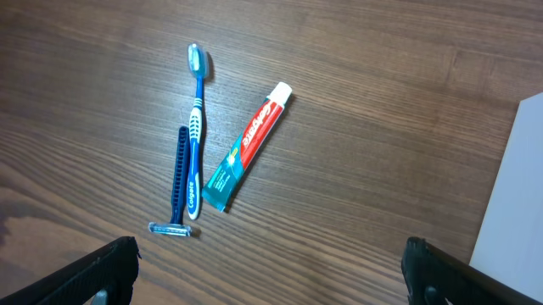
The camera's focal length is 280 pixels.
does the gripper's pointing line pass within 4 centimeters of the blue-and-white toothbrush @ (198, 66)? no
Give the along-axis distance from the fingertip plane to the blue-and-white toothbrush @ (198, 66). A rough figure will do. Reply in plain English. The forward offset of the blue-and-white toothbrush @ (198, 66) from the gripper's fingertips along the gripper's axis is 24 centimeters.
